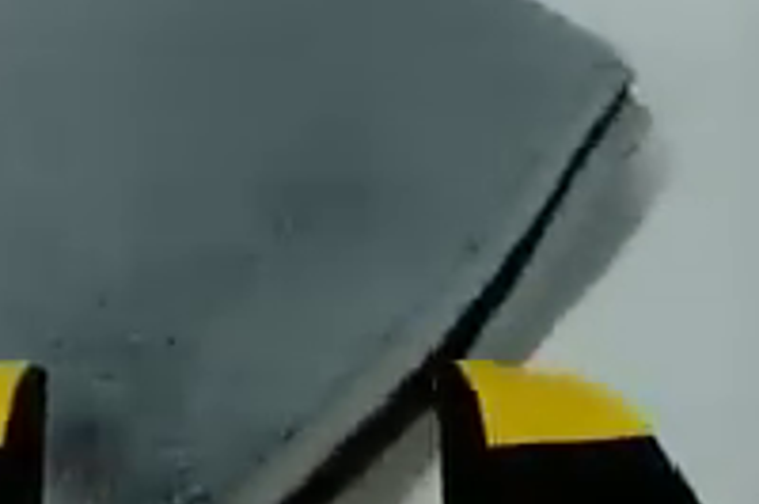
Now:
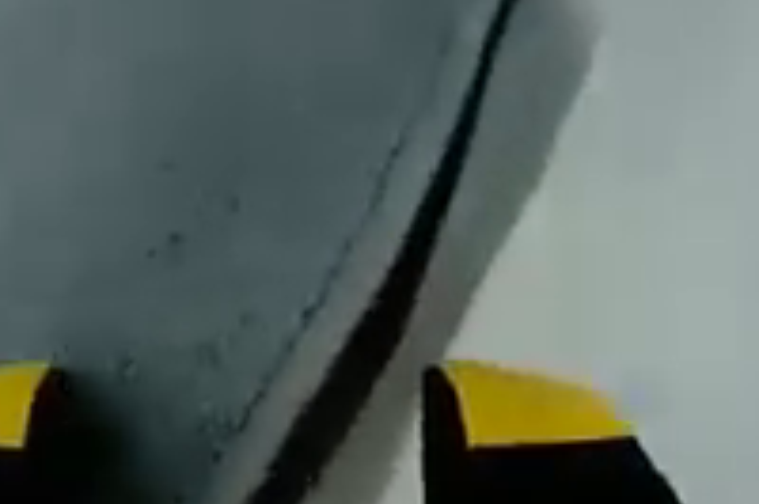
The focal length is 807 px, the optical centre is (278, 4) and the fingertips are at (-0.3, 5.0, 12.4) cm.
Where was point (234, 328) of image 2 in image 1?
[296, 363]
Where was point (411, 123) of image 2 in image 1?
[483, 221]
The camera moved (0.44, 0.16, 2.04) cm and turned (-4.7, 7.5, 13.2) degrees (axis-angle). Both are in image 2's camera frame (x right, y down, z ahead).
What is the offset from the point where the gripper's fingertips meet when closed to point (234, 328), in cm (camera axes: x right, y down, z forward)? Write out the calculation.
In image 1: (296, 363)
Lens distortion: too large to triangulate
Depth: about 12.9 cm
Right of the camera: about -0.7 cm
Down from the camera: about 5.5 cm
Offset = (right, down, depth) - fingertips = (-0.7, 5.5, 12.9) - (-0.3, 5.0, 12.4) = (-0.4, 0.5, 0.5) cm
Is that point where the fingertips would close? yes
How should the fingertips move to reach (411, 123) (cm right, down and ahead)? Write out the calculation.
In image 1: (483, 221)
Lens distortion: too large to triangulate
Depth: about 15.1 cm
Right of the camera = (x - centre x) * depth / focal length = (411 - 278) * 15.1 / 807 = 2.5 cm
Down from the camera = (y - centre y) * depth / focal length = (123 - 4) * 15.1 / 807 = 2.2 cm
Offset = (right, down, depth) - fingertips = (2.5, 2.2, 15.1) - (-0.3, 5.0, 12.4) = (2.8, -2.8, 2.7) cm
Is that point where the fingertips would close? no
